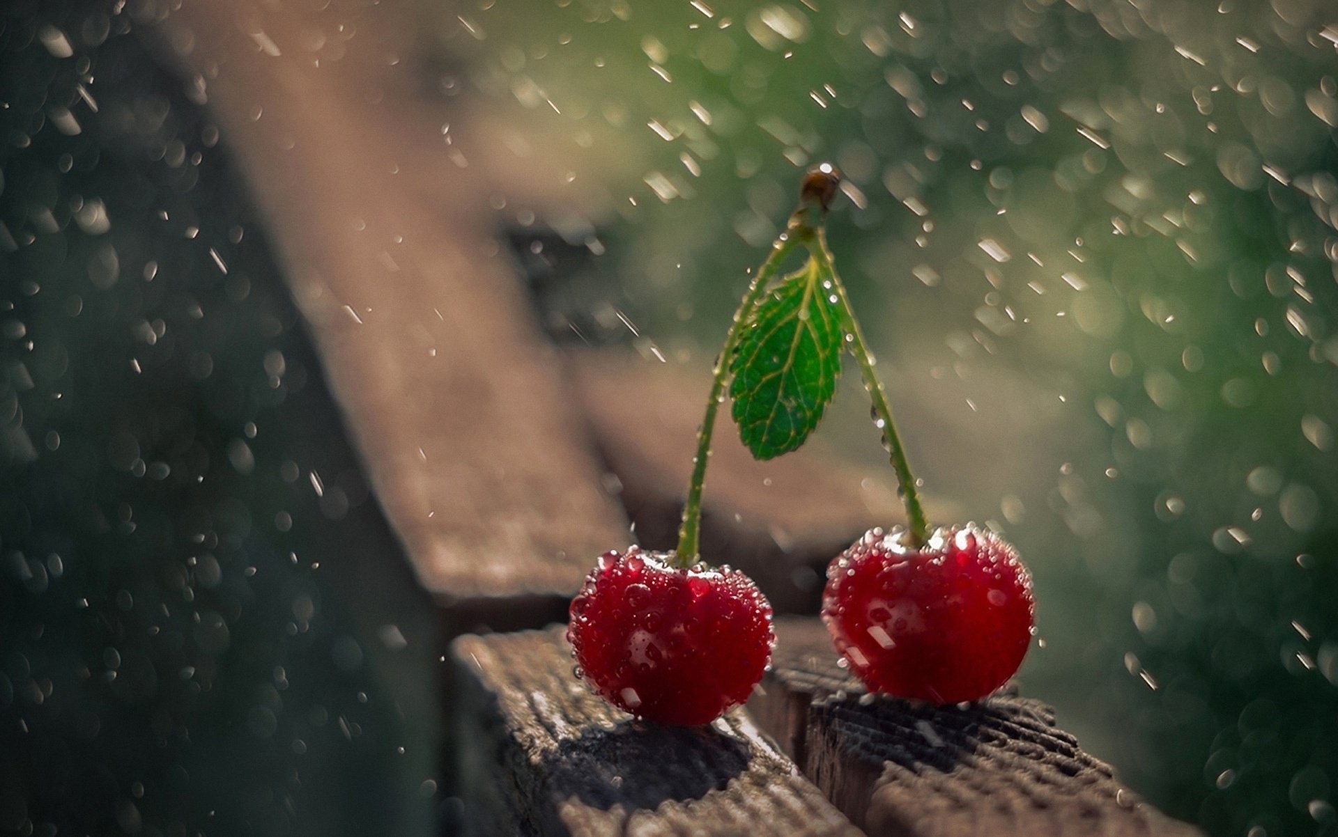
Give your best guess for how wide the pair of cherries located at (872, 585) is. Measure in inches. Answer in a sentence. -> The width across the pair of cherries located at (872, 585) works out to 1.8 inches.
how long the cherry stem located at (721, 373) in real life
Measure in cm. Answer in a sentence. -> The object referred to as the cherry stem located at (721, 373) is roughly 4.1 centimetres long.
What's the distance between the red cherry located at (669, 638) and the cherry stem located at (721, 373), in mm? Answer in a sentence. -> The cherry stem located at (721, 373) lies at a distance from the red cherry located at (669, 638) of about 28 millimetres.
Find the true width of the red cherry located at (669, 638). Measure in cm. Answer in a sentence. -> The real-world width of the red cherry located at (669, 638) is close to 2.2 centimetres.
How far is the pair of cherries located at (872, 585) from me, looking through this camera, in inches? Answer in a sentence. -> The pair of cherries located at (872, 585) lies at roughly 8.0 inches from the camera.
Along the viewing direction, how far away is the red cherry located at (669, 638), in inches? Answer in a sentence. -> The red cherry located at (669, 638) lies at roughly 7.5 inches from the camera.
